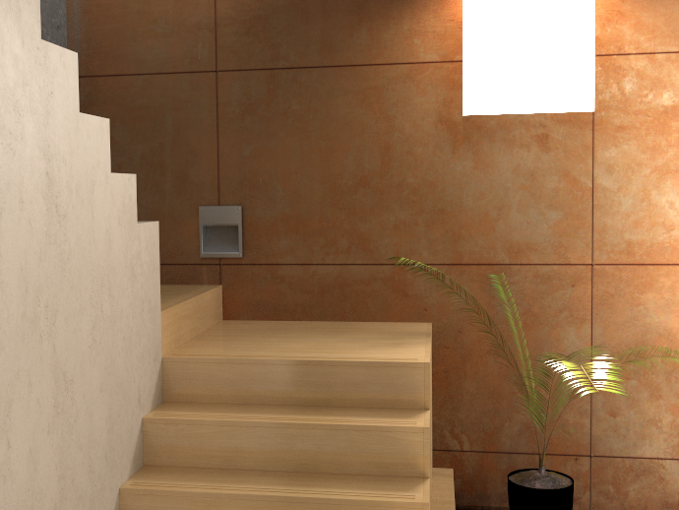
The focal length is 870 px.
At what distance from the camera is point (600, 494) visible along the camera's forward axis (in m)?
4.28

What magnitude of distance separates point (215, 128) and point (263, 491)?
6.72 feet

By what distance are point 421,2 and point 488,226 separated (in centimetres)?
112

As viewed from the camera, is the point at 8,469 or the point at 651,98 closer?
the point at 8,469

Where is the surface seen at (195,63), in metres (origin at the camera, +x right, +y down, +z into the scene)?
(-0.73, -0.96, 4.34)

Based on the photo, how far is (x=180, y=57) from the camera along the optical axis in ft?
14.3

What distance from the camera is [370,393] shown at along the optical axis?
3.35 metres

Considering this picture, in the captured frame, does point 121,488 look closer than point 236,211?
Yes

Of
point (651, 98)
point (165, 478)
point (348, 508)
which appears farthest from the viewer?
point (651, 98)

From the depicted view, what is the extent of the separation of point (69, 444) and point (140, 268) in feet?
2.67

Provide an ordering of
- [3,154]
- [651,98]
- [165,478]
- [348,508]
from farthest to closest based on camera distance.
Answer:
[651,98] > [165,478] > [348,508] > [3,154]

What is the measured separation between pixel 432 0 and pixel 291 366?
6.38ft

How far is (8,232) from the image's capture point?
218cm

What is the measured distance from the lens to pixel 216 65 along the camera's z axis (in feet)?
14.2

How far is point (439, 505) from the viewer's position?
384 cm

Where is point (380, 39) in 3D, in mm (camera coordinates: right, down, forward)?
(196, -1041, 4237)

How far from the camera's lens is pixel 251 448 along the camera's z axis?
3159mm

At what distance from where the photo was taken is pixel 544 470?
3.98 metres

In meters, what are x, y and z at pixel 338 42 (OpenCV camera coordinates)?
(-0.01, -1.04, 4.26)

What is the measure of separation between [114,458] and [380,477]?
0.93m

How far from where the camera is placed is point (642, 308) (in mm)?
4197

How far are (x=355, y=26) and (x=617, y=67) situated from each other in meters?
1.23

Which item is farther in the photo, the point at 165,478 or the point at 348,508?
the point at 165,478
